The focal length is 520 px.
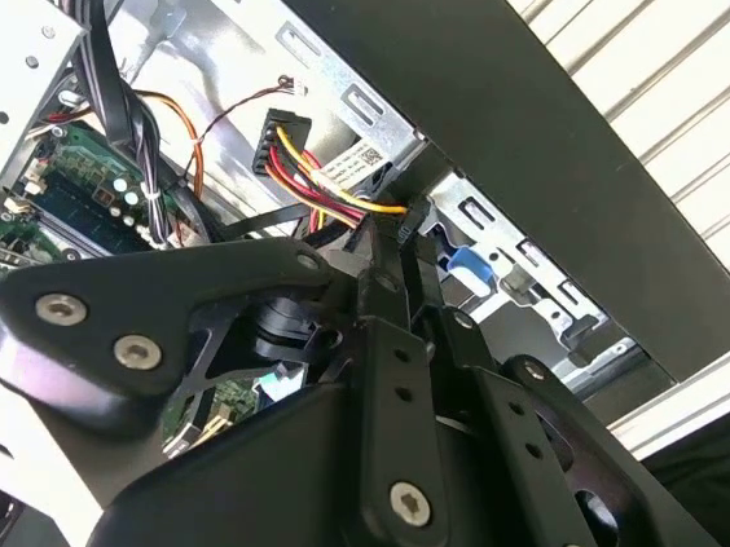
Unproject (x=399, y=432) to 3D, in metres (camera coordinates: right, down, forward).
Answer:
(0.005, 0.023, 0.072)

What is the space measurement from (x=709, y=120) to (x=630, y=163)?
227 millimetres

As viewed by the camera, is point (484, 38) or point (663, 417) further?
point (663, 417)

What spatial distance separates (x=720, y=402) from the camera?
441 mm

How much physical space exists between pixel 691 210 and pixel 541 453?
1.090 feet

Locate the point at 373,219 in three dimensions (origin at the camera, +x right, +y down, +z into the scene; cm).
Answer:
(0.2, -1.6, 14.9)

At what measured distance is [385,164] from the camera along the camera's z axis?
6.36 inches

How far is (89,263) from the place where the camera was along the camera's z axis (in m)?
0.08

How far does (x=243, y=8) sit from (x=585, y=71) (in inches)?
9.42

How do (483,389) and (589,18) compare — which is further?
(589,18)

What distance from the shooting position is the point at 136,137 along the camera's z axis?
0.23 m

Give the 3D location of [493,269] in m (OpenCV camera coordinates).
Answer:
(0.044, -0.001, 0.178)

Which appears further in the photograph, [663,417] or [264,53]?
[663,417]

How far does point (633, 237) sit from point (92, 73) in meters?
0.18

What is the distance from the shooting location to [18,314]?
0.06 metres

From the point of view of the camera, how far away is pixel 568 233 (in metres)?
0.15

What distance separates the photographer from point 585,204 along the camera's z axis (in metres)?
0.15

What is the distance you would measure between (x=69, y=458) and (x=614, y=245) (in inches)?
5.92

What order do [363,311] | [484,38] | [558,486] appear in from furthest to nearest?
[484,38] > [363,311] > [558,486]

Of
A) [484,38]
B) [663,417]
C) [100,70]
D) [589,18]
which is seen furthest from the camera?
[663,417]

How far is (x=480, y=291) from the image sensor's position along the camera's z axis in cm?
17.9

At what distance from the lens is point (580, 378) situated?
19.3 cm

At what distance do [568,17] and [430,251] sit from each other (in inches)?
8.08
